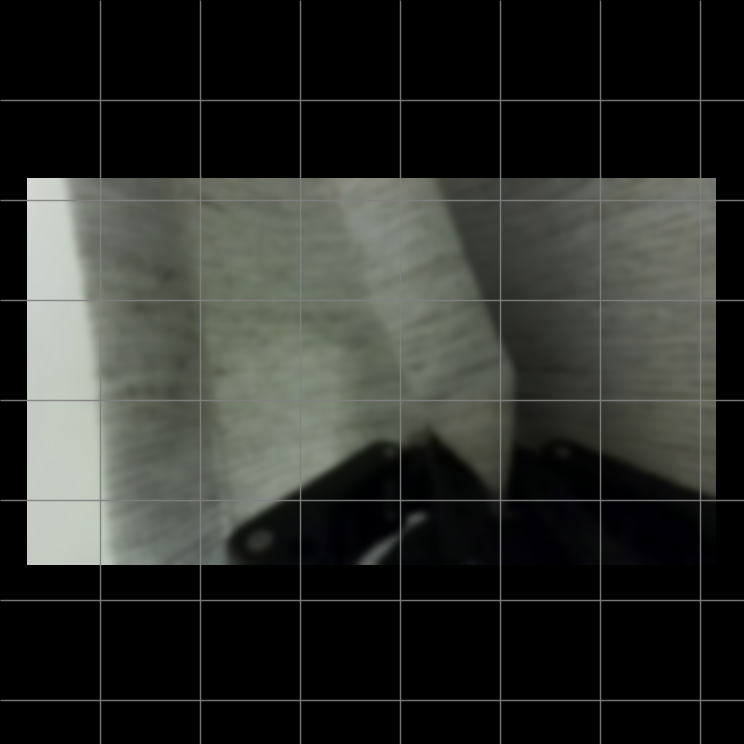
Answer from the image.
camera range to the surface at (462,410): 11 centimetres
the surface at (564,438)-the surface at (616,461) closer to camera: the surface at (616,461)
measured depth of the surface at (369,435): 18 centimetres
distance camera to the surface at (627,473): 11 centimetres
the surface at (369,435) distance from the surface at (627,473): 10 centimetres
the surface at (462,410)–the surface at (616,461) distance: 5 centimetres
